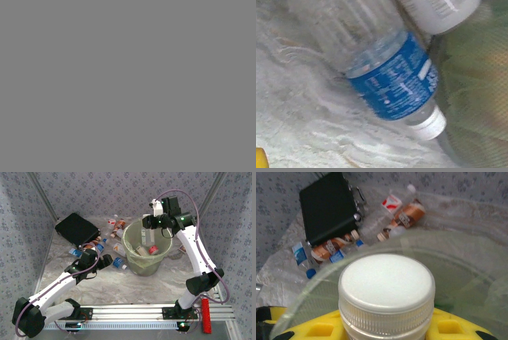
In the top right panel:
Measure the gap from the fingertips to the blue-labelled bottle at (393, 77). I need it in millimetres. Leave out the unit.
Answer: 99
